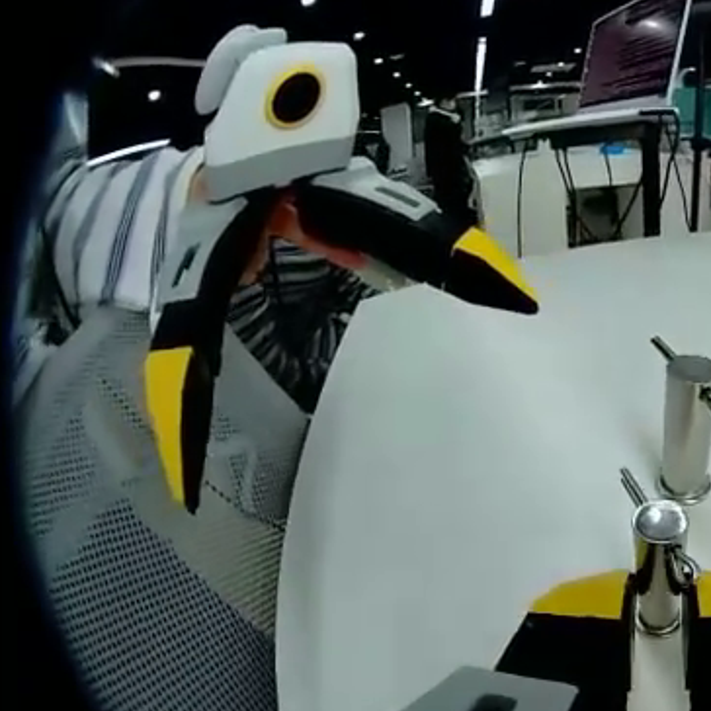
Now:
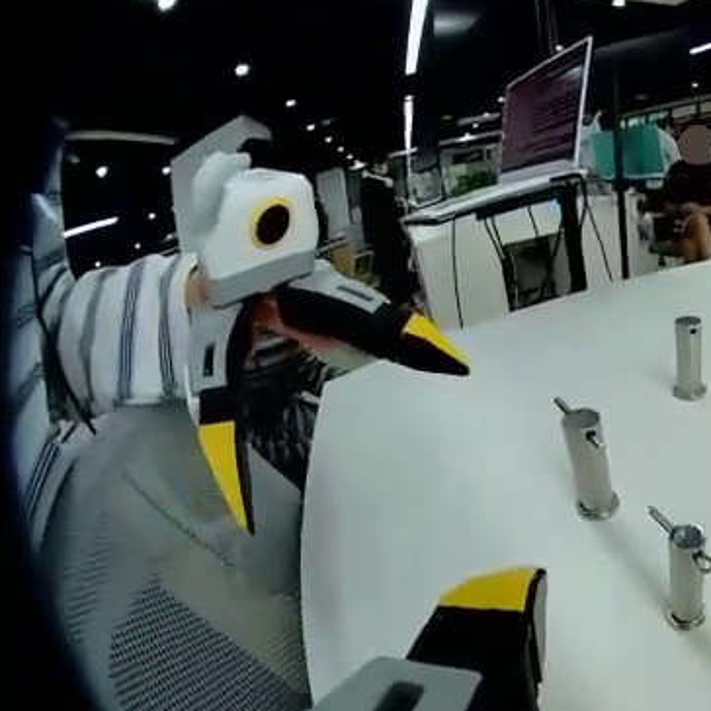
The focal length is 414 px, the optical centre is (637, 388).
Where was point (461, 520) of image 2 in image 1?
[500, 484]
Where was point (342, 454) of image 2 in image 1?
[364, 382]
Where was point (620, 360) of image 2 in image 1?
[709, 312]
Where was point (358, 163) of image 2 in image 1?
[425, 100]
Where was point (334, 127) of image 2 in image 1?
[403, 63]
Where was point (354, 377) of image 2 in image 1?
[387, 300]
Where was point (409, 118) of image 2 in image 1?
[481, 60]
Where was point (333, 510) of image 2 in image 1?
[339, 449]
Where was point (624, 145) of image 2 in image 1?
[705, 105]
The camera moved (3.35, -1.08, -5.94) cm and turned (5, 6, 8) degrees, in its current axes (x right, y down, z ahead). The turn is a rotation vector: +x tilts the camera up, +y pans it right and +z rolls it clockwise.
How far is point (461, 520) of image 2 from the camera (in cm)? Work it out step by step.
Match in image 1: (500, 484)
Lens distortion: too large to triangulate
Estimated depth ≈ 23.4 cm
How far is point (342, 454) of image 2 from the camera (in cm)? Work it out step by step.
Match in image 1: (364, 382)
Lens distortion: too large to triangulate
Estimated depth ≈ 29.9 cm
